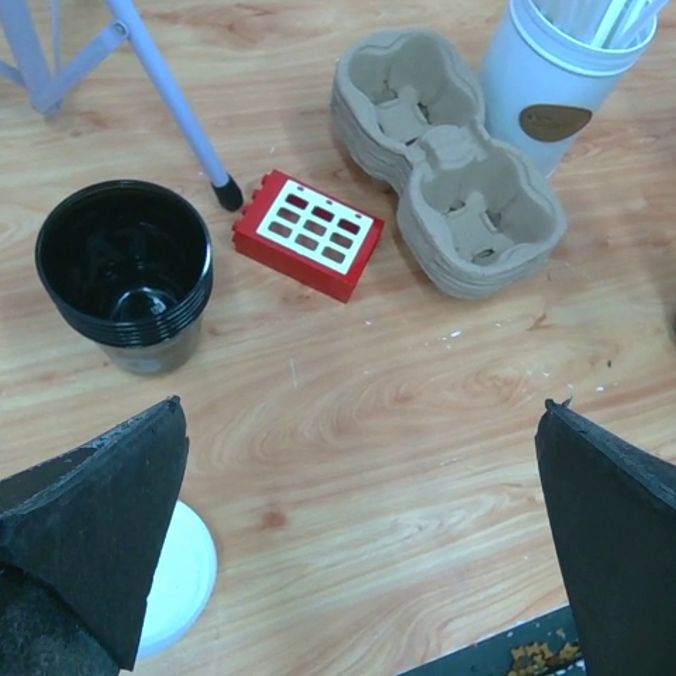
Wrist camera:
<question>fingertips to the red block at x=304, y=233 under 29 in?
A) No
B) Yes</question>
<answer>B</answer>
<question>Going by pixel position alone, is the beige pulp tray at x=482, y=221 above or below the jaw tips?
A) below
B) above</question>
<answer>B</answer>
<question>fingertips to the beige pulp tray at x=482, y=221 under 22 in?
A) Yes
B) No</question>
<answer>A</answer>
